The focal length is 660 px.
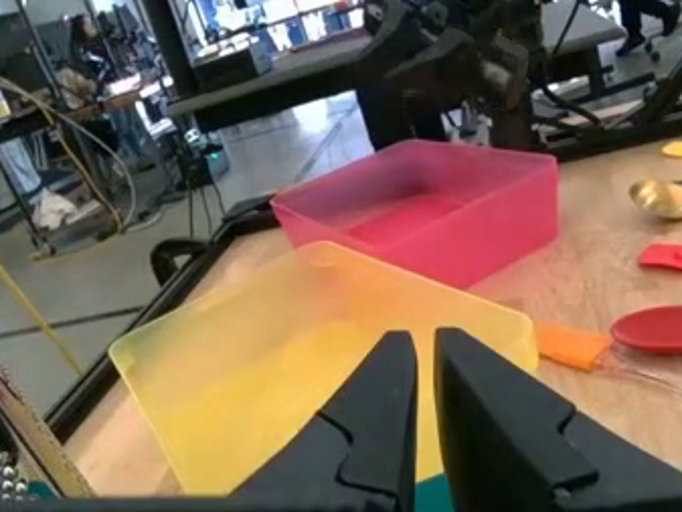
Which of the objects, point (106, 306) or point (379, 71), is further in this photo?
point (106, 306)

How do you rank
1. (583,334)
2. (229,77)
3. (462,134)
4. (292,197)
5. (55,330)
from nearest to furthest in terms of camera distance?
1. (583,334)
2. (292,197)
3. (462,134)
4. (229,77)
5. (55,330)

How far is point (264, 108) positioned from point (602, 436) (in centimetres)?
116.1

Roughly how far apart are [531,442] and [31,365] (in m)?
3.310

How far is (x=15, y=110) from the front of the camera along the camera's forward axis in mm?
4490

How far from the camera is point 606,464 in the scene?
0.203ft

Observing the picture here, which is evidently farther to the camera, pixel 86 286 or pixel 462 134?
pixel 86 286

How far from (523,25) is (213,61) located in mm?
691

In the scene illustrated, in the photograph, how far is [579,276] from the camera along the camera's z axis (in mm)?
491

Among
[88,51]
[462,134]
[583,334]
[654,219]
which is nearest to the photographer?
[583,334]

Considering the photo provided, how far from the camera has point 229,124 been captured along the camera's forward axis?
3.942 feet

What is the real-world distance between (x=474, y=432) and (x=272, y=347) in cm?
45.8

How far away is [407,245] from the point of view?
1.604 ft

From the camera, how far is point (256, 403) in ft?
1.544

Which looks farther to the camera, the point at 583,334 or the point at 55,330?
the point at 55,330

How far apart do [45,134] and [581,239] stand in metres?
4.836

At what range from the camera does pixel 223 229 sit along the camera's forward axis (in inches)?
32.63

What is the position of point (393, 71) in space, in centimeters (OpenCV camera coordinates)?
(4.7, -16.5, 58.2)

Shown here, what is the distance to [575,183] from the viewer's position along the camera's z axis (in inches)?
26.18

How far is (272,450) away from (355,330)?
13.5cm

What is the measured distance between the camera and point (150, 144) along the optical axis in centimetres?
486.9

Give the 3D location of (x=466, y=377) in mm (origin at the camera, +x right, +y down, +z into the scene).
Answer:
(16, 16, 86)

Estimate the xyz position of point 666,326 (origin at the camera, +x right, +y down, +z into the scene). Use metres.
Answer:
(0.194, 0.042, 0.386)
